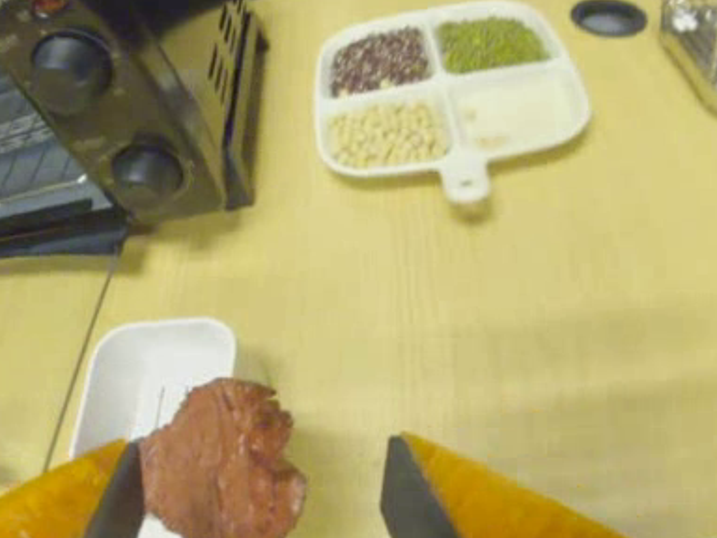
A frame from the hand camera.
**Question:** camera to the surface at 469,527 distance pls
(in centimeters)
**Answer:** It's 10.6 cm away.

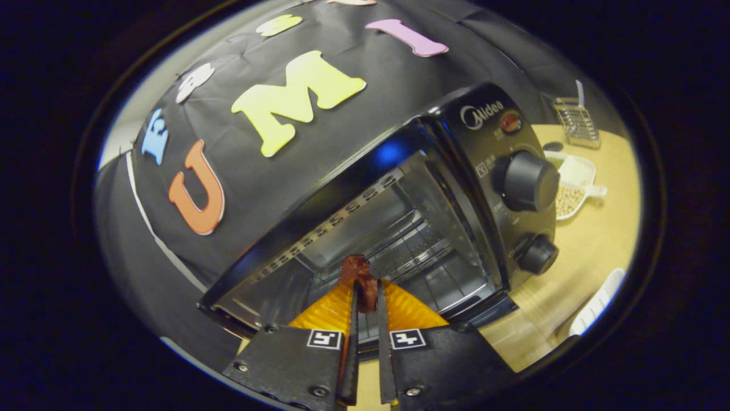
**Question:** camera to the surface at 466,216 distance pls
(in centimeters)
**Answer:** It's 9.9 cm away.

